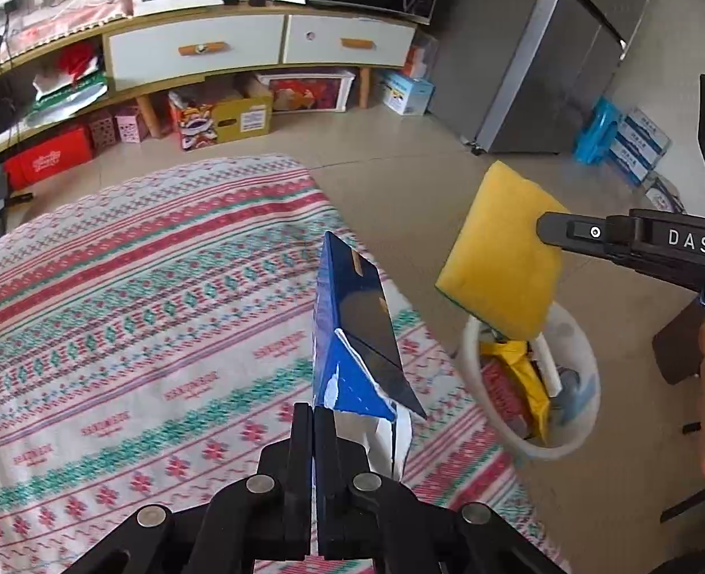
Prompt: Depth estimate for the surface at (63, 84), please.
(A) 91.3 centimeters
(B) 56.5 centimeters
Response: B

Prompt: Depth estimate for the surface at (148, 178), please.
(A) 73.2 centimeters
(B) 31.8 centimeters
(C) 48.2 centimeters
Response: B

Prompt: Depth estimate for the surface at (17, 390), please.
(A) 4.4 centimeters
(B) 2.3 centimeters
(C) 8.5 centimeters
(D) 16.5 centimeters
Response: D

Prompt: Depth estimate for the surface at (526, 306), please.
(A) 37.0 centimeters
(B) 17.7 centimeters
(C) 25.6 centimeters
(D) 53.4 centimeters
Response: B

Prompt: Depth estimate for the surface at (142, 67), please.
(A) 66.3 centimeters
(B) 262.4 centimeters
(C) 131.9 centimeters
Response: A

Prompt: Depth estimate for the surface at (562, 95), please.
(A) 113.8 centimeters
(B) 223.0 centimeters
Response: A

